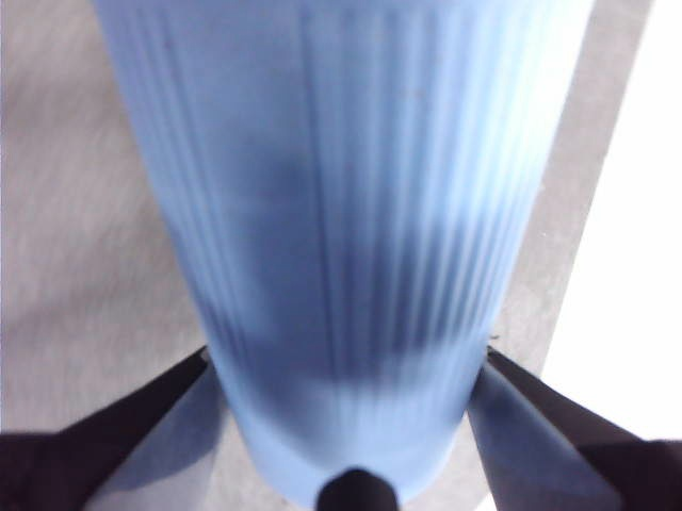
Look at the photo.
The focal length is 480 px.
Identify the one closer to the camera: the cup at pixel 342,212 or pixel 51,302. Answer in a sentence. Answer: The cup at pixel 342,212 sits closer.
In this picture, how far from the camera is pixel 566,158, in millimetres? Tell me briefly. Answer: Approximately 511 mm.
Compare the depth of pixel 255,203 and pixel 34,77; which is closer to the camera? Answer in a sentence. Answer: Pixel 255,203 is closer.
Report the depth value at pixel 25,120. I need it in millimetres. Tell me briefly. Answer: 149 mm or so.
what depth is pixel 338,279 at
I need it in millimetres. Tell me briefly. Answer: Looks like 68 mm.
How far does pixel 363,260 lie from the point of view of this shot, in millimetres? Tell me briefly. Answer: Estimated at 66 mm.
